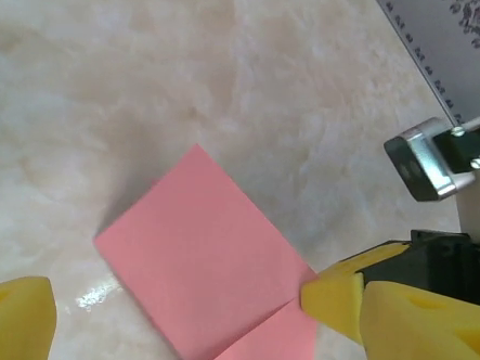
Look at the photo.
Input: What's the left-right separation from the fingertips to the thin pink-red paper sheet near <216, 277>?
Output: Right 0.004 m
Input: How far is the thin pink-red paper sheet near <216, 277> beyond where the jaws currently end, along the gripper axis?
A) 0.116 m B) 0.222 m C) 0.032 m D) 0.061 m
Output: A
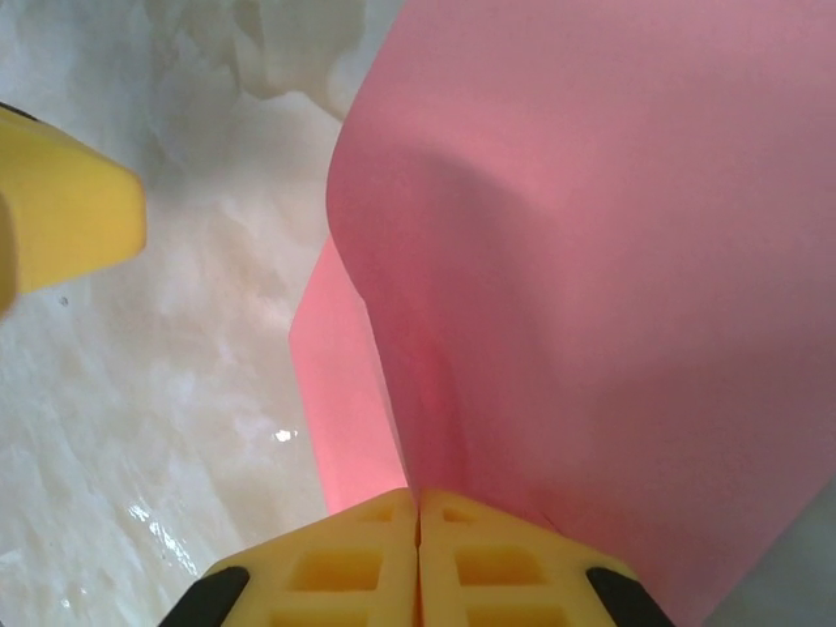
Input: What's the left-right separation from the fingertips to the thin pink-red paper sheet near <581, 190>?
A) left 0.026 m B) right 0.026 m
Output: B
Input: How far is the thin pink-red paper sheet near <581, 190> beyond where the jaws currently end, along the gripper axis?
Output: 0.015 m
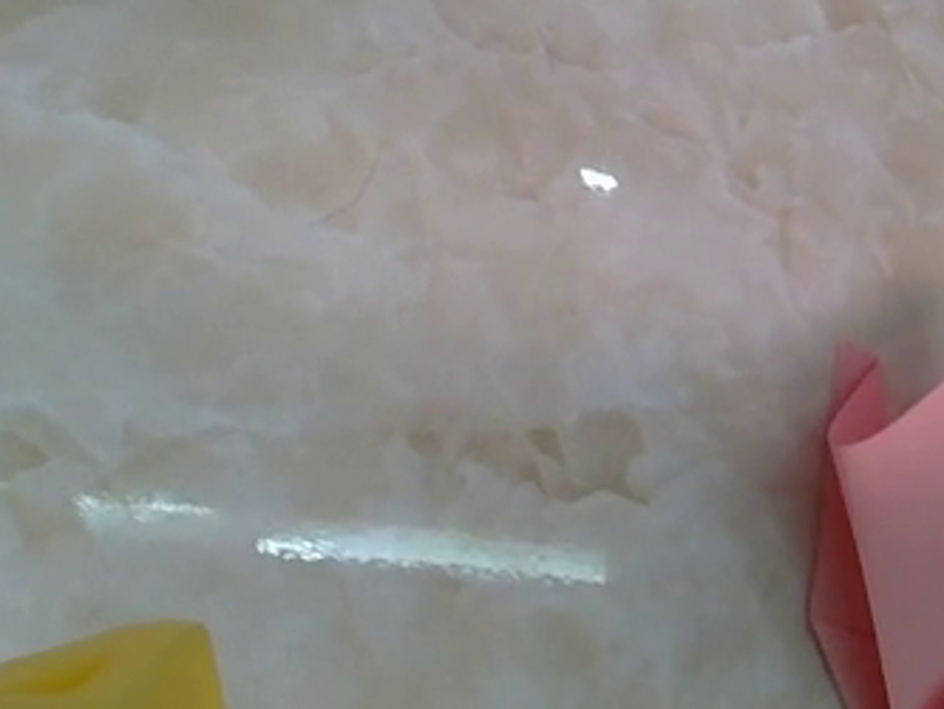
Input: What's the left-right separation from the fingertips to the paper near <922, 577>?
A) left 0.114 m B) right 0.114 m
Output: B
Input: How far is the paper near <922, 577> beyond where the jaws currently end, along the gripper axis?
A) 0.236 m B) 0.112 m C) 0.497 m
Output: A
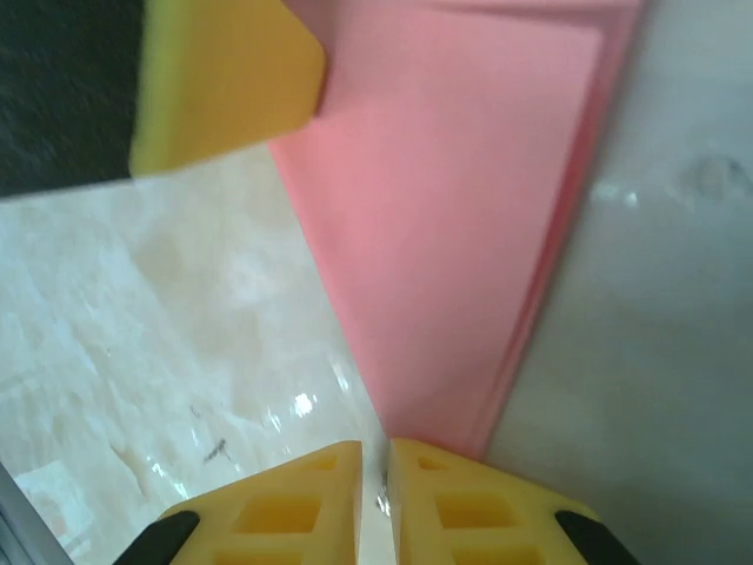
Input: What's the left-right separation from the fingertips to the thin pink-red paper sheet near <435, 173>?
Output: Right 0.009 m
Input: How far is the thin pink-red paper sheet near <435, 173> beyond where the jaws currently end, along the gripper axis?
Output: 0.010 m
